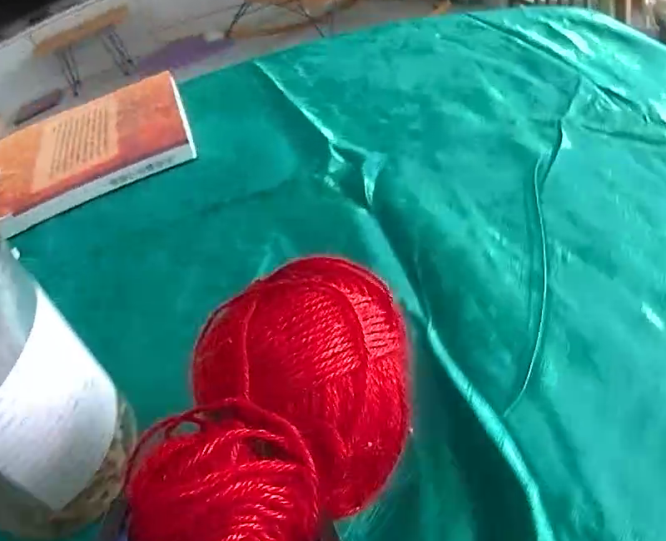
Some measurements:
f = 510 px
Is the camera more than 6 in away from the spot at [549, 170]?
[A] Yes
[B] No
[A]
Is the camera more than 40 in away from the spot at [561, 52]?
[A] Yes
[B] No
[B]
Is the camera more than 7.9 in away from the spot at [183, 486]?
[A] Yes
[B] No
[B]
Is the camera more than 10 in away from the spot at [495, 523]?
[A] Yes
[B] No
[B]
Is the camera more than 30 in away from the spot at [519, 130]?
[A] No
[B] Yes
[A]
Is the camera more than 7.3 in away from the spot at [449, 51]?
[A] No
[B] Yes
[B]
